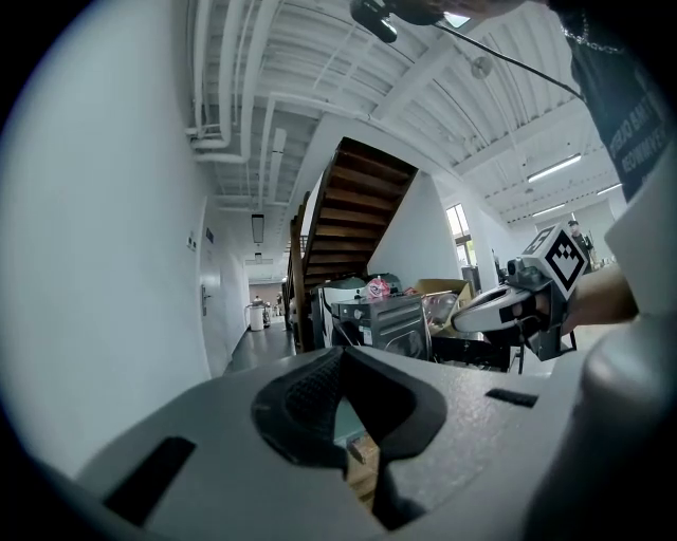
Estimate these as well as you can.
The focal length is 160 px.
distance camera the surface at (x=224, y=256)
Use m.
2.48 meters.
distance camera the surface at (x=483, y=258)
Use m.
1.95 meters.
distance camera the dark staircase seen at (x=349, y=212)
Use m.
2.23 meters.
